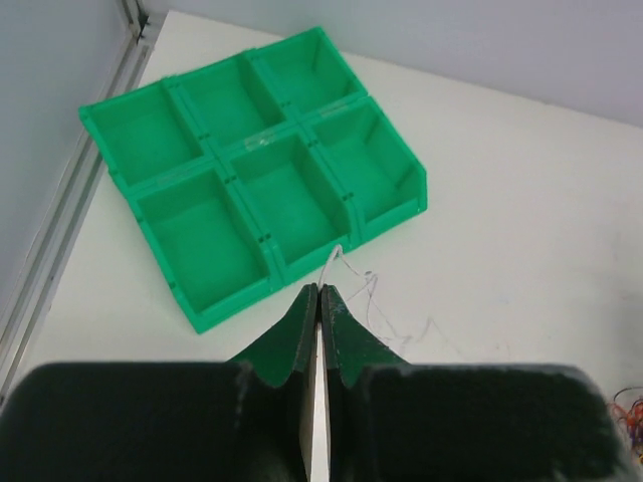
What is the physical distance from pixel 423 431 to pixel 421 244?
580 mm

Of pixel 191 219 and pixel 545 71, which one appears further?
pixel 545 71

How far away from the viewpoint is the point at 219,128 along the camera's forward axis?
0.601 metres

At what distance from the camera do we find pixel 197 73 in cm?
58.1

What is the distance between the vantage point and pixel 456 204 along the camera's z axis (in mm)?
626

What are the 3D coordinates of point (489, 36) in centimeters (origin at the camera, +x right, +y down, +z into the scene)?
(26.5, -33.7, 62.4)

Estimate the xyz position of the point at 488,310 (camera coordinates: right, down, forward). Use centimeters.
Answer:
(24.1, 9.3, 57.3)

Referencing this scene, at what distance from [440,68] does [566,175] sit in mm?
289

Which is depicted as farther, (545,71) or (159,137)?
(545,71)

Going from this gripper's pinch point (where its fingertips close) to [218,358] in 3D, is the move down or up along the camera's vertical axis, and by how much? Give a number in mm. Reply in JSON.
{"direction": "down", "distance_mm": 124}

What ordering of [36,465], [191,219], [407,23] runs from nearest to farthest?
[36,465] → [191,219] → [407,23]

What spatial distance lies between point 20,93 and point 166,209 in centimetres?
21.2

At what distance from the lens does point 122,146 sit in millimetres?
565

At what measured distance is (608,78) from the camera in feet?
2.174

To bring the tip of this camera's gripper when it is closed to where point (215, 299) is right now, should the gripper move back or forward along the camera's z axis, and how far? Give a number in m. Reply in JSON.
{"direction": "forward", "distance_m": 0.365}

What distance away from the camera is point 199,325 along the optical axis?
0.467 m

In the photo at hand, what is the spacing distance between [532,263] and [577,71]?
342 mm

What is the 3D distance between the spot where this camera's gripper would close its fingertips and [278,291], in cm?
39.1

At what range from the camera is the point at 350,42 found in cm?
67.5

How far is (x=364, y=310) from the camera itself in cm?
53.9

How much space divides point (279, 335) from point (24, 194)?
0.570 m

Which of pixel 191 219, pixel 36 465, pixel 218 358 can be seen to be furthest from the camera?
pixel 191 219

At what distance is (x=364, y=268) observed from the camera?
0.565 m

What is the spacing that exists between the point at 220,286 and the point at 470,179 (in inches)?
16.95

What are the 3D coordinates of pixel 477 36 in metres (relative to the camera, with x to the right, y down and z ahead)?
(0.247, -0.339, 0.628)

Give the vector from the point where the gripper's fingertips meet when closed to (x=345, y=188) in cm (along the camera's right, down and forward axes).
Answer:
(2.9, -9.4, 36.3)
